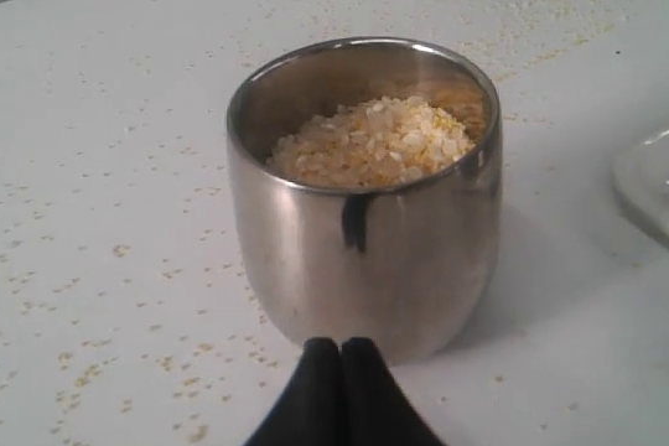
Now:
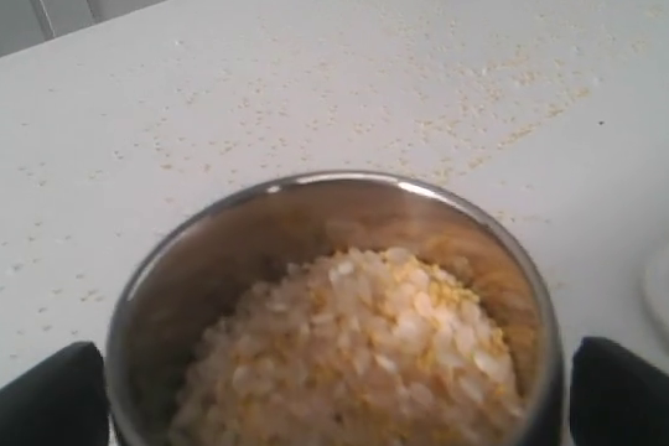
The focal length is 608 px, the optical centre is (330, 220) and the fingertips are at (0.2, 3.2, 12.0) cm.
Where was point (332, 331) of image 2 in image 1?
[363, 140]
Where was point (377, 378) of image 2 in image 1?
[388, 164]
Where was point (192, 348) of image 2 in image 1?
[270, 149]
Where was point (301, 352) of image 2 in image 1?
[342, 150]
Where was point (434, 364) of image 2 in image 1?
[426, 159]
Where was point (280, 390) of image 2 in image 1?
[326, 169]
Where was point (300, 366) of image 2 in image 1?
[340, 157]
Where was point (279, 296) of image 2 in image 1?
[330, 121]
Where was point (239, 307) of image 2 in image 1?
[302, 129]
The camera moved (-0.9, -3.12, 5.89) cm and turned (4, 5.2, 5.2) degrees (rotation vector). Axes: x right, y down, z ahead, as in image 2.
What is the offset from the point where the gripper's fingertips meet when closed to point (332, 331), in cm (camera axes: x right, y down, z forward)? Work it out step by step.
Same point in image 1: (363, 140)
Lens distortion: small
Without the rotation = (363, 140) rotated by (-4, -5.2, -5.2) degrees = (302, 183)
Parallax in y = 183 - 331 = -148 px
Pixels from centre = 183 - 220 = -37 px
Depth = (focal length · move down - pixels from centre · move ahead) / parallax = (608 · (-3.12) - (-37) · 5.89) / (-148) = (-1896.96 - (-217.93)) / (-148) = -1679.03 / (-148) = 11.3 cm
Right of the camera = (x - centre x) · depth / focal length = (332 - 330) · 11.3 / 608 = 0.0 cm
Down from the camera = (y - centre y) · depth / focal length = (331 - 220) · 11.3 / 608 = 2.1 cm
Offset = (right, down, depth) - fingertips = (0.0, 2.1, 11.3) - (0.2, 3.2, 12.0) = (-0.2, -1.1, -0.7) cm
Would closing now pinch that exact spot? maybe
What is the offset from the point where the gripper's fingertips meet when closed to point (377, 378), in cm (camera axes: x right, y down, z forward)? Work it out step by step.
Same point in image 1: (388, 164)
Lens distortion: small
Without the rotation = (388, 164) rotated by (-4, -5.2, -5.2) degrees = (329, 204)
Parallax in y = 204 - 378 = -174 px
Pixels from centre = 204 - 220 = -16 px
Depth = (focal length · move down - pixels from centre · move ahead) / parallax = (608 · (-3.12) - (-16) · 5.89) / (-174) = (-1896.96 - (-94.24)) / (-174) = -1802.72 / (-174) = 10.4 cm
Right of the camera = (x - centre x) · depth / focal length = (377 - 330) · 10.4 / 608 = 0.8 cm
Down from the camera = (y - centre y) · depth / focal length = (378 - 220) · 10.4 / 608 = 2.7 cm
Offset = (right, down, depth) - fingertips = (0.8, 2.7, 10.4) - (0.2, 3.2, 12.0) = (0.6, -0.5, -1.6) cm
Would closing now pinch that exact spot? maybe
